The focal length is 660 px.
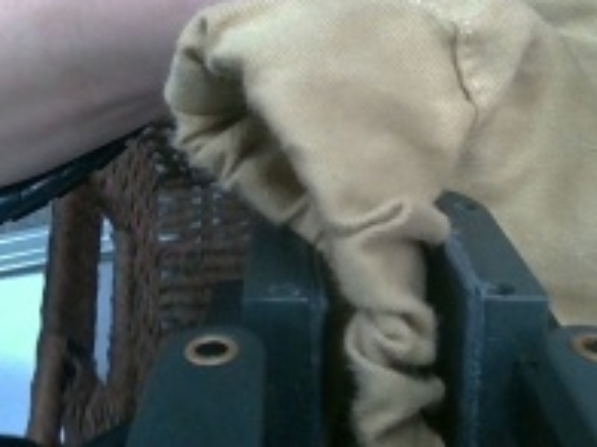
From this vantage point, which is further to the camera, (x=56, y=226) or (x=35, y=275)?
(x=35, y=275)

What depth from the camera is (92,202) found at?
0.876 ft

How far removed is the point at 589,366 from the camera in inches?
2.64

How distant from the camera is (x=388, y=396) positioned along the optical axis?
0.082 m

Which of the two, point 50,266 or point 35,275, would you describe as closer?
point 50,266

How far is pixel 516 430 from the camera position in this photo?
0.076m

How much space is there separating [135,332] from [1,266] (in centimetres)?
14.1

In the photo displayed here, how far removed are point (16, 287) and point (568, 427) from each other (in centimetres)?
35.9

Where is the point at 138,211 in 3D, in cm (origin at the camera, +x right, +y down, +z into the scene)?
(-7.9, -0.6, 32.8)

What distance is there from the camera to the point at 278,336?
0.078 m

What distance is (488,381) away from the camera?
75 millimetres

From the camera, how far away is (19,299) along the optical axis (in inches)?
14.39

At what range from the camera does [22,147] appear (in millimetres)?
192

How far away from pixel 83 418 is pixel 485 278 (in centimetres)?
17.6

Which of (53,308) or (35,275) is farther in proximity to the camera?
(35,275)

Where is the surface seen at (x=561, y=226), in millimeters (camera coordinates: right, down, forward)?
(48, 1, 121)

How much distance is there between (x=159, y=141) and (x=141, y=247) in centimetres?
7.7

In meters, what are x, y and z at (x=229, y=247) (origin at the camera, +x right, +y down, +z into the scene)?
(-0.037, 0.013, 0.361)

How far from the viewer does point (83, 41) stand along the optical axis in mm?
166

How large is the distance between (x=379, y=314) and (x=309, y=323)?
0.010m
